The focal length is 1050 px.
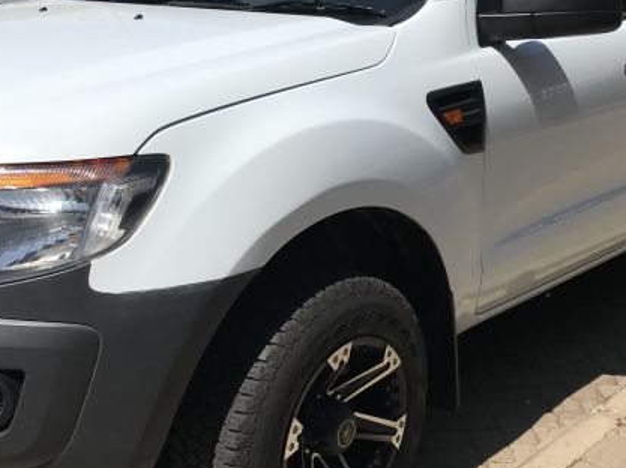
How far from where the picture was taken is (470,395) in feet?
13.2

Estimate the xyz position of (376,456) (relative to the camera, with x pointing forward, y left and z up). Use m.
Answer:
(2.90, -0.17, -0.61)

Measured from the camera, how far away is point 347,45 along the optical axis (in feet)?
9.02

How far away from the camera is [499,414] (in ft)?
12.7

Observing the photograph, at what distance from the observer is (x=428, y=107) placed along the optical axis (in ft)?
9.43

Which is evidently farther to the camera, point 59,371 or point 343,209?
point 343,209

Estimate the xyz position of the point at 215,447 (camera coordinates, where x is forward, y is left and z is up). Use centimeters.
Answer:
(242, 22, -49)

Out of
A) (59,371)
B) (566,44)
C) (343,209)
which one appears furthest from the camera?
(566,44)

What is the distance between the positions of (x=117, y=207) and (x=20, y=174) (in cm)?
21

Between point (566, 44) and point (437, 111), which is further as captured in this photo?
point (566, 44)

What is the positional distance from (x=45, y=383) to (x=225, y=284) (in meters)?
0.43

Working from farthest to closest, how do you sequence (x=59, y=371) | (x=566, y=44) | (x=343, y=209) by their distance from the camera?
(x=566, y=44) → (x=343, y=209) → (x=59, y=371)

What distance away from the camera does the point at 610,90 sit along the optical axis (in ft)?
11.9

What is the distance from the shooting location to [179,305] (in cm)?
223

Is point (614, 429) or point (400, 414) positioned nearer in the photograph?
point (400, 414)

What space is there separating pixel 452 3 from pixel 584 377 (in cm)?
184

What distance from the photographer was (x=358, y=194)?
2.61 meters

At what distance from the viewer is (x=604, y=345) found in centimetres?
458

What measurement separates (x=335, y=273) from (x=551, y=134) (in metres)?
1.07

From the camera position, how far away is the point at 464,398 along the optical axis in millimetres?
4007

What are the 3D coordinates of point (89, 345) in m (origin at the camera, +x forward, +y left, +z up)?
(2.17, 0.46, -0.23)

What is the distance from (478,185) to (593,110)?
0.73 metres

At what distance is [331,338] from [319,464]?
1.28ft
